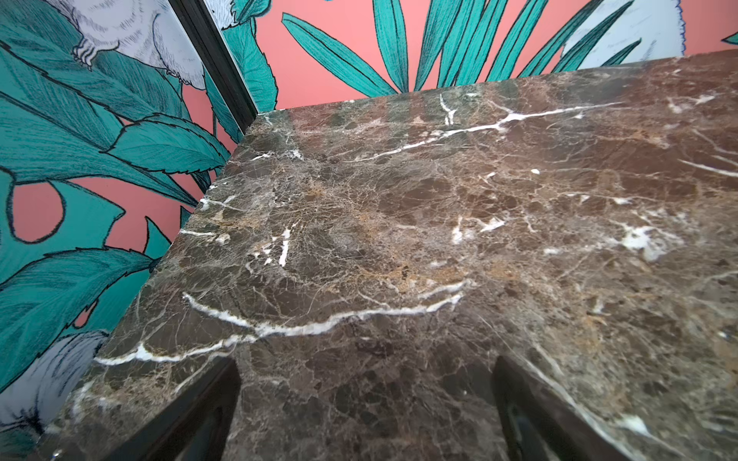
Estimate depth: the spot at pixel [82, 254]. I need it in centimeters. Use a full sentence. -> The spot at pixel [82, 254] appears at a camera distance of 24.2 cm.
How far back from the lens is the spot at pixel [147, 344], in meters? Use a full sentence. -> Measured from the camera, the spot at pixel [147, 344] is 0.201 m away.
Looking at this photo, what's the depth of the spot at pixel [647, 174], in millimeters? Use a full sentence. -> The distance between the lens and the spot at pixel [647, 174] is 208 mm.
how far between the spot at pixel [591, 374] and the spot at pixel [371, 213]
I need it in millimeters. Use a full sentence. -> A straight line from the spot at pixel [591, 374] to the spot at pixel [371, 213] would be 174 mm long.
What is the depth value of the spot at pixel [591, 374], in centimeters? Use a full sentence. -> The spot at pixel [591, 374] lies at roughly 13.8 cm from the camera.
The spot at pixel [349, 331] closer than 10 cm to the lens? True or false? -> False
